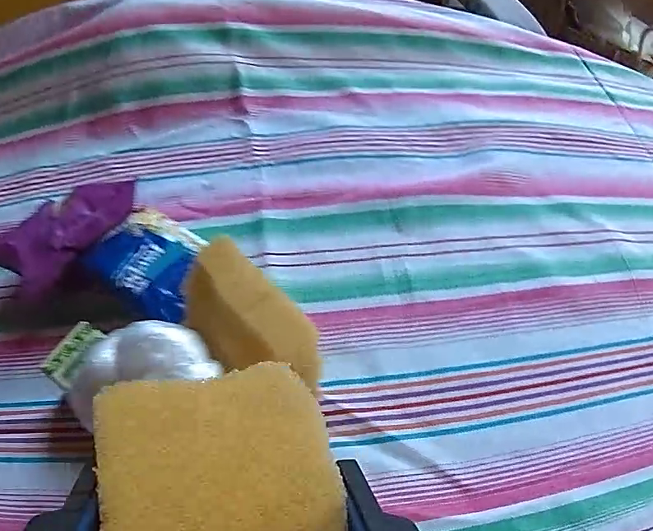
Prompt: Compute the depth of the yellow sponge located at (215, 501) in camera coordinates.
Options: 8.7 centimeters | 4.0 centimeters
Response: 8.7 centimeters

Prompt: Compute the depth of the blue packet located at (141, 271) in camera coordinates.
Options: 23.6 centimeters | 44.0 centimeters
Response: 23.6 centimeters

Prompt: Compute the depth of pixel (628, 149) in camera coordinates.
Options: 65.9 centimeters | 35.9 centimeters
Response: 35.9 centimeters

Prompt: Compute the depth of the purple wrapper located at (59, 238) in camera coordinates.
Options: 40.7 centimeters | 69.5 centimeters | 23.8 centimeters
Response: 23.8 centimeters

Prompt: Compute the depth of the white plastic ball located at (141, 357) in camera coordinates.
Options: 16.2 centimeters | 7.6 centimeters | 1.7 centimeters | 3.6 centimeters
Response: 16.2 centimeters

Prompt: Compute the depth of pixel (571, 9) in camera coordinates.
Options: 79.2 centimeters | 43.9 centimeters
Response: 79.2 centimeters

